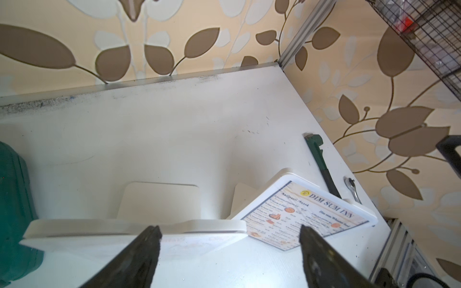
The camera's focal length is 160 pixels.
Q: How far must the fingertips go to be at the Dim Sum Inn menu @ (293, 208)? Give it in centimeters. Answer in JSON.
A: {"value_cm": 19.2}
